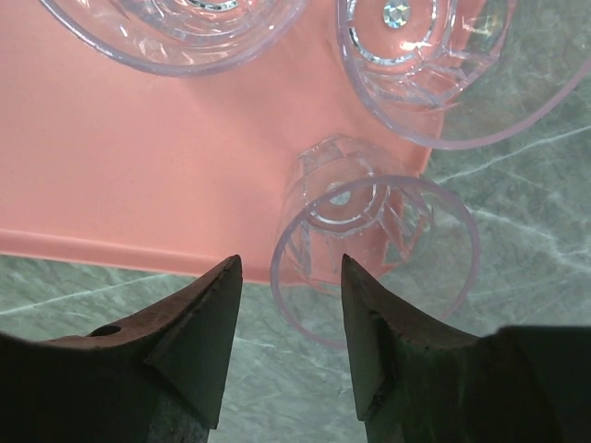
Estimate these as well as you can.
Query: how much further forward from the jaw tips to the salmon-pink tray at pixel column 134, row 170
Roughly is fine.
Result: 0.07 metres
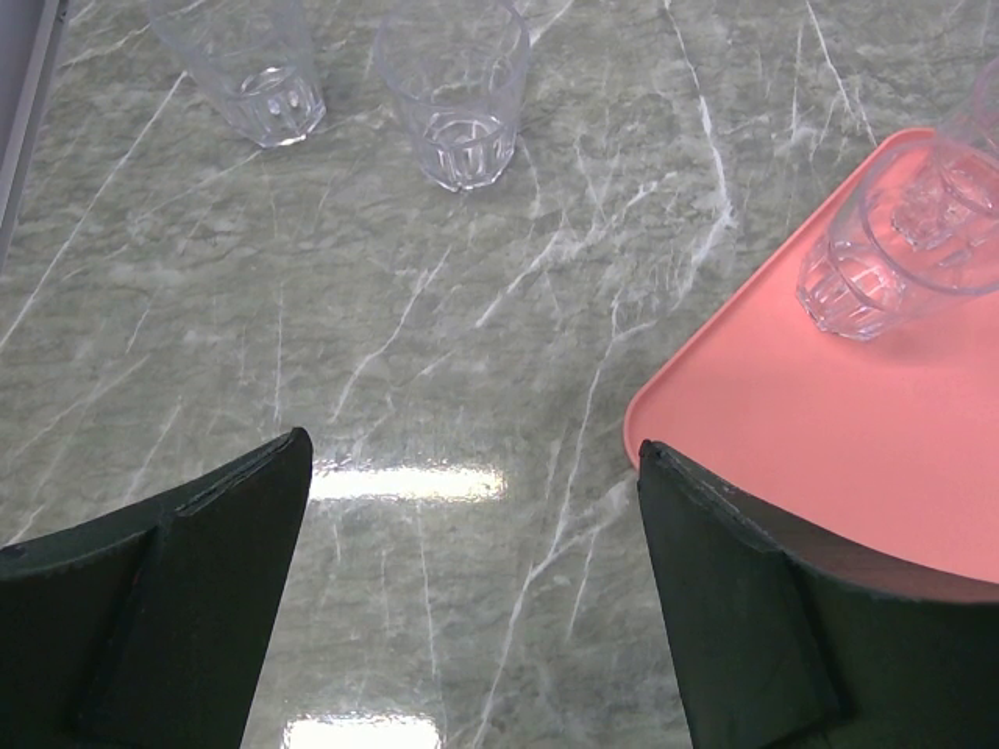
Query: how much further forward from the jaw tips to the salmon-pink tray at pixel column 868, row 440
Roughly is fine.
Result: 0.12 metres
